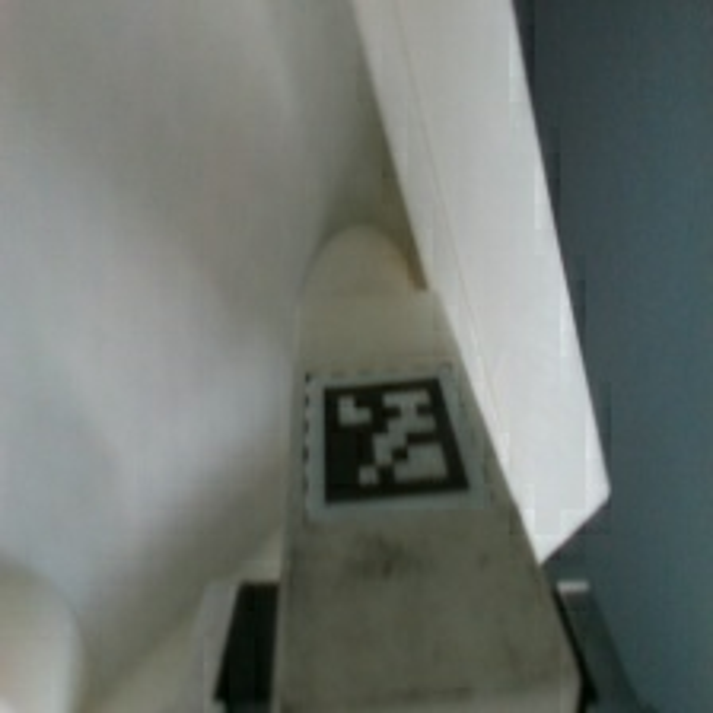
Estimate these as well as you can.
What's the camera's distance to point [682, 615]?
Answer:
7.0in.
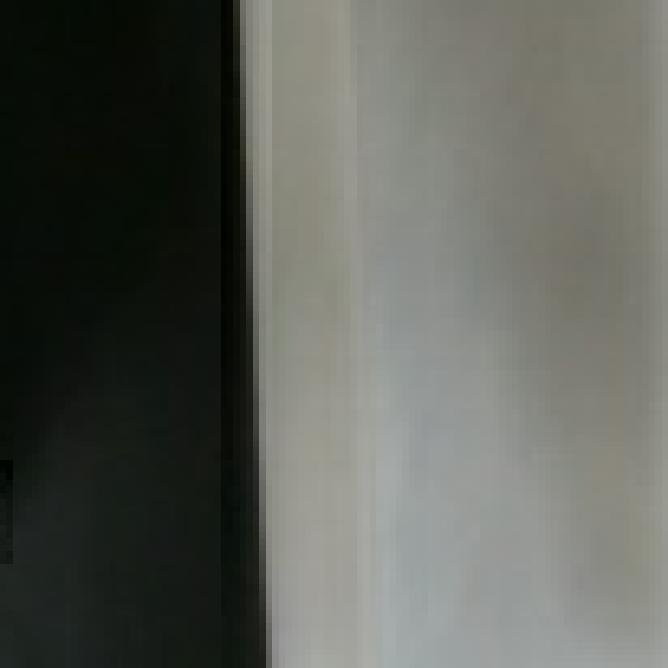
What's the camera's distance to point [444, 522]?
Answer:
3.7in.
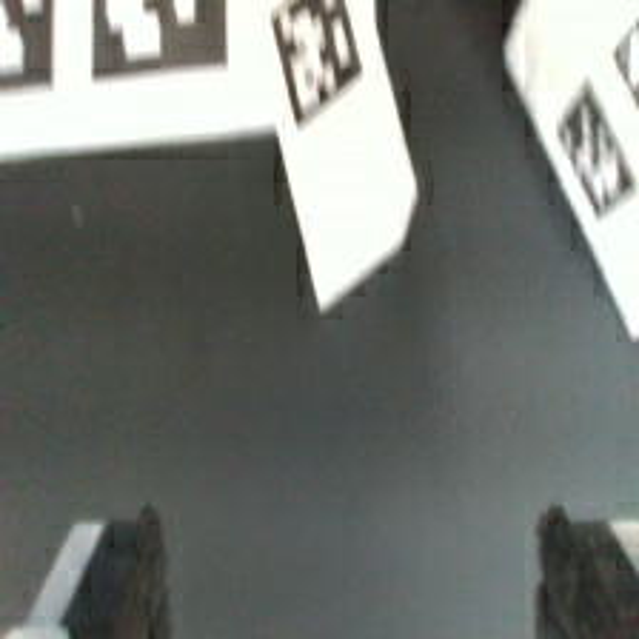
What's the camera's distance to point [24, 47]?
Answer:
6.2in.
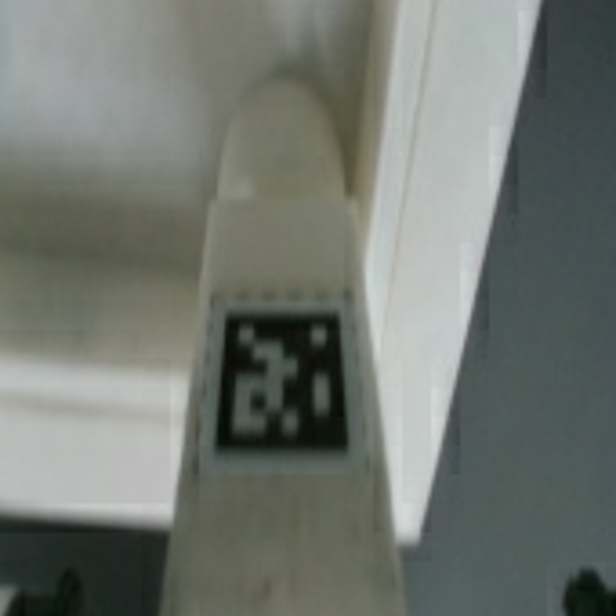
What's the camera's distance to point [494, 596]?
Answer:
8.9in.
